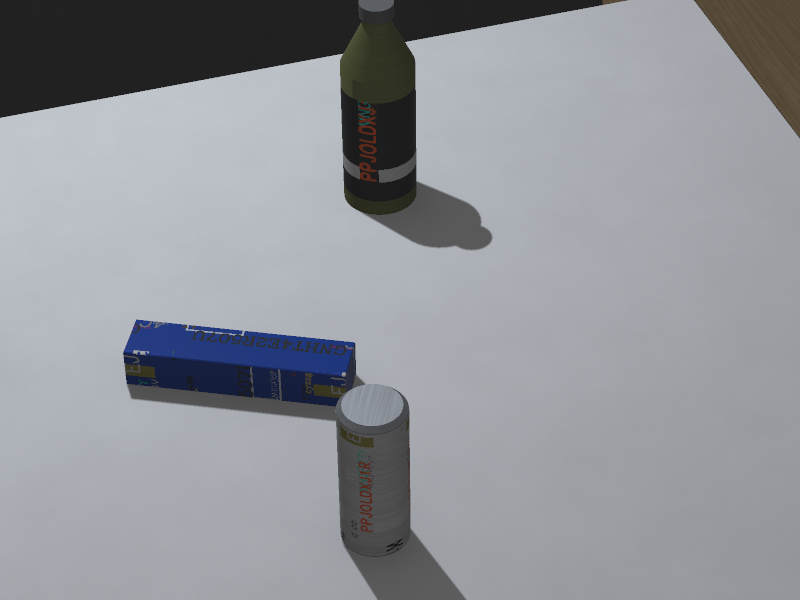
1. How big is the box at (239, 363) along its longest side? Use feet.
Around 0.6ft.
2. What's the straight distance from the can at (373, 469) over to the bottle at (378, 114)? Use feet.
Around 1.4ft.
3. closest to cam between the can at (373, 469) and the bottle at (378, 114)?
The can.
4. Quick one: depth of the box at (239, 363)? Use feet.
Around 6.1ft.
